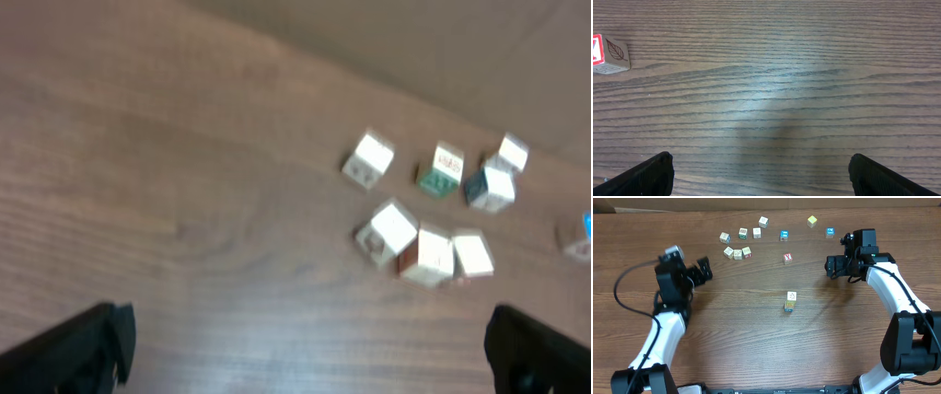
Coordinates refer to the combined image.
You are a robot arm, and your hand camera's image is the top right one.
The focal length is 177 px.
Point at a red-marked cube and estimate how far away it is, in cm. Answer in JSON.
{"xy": [609, 53], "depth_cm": 17.3}
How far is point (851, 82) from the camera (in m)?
0.178
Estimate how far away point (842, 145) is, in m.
0.176
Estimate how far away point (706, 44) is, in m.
0.191
